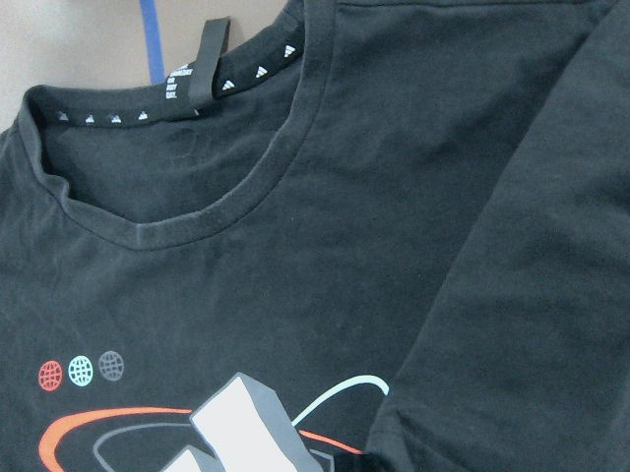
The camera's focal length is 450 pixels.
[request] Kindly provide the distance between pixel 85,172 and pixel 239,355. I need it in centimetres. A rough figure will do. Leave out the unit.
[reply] 15
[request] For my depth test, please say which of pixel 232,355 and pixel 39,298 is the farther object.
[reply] pixel 39,298
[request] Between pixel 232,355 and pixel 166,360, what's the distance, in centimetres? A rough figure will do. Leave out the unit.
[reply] 4
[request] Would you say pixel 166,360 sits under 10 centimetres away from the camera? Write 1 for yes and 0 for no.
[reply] 0
